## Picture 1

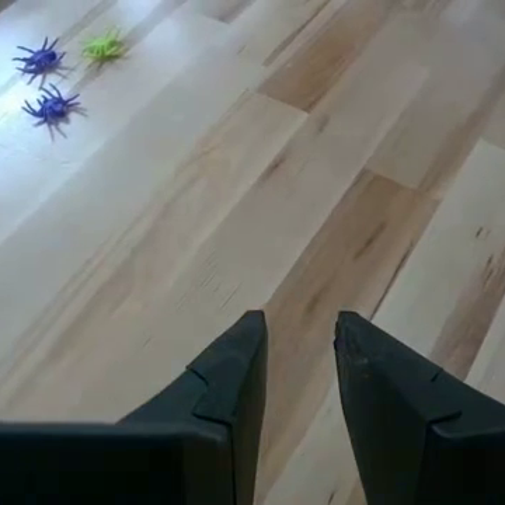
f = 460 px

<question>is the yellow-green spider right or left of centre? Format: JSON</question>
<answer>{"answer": "left"}</answer>
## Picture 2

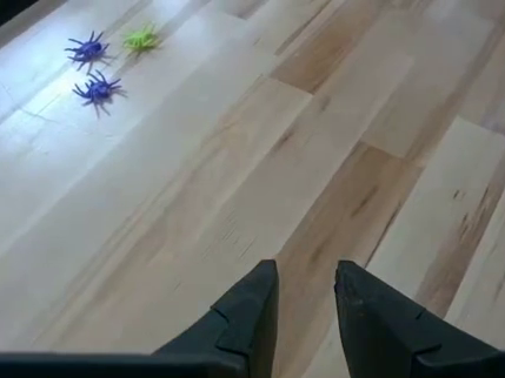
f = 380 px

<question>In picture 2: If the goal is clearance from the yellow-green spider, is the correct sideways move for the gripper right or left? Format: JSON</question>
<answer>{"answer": "right"}</answer>
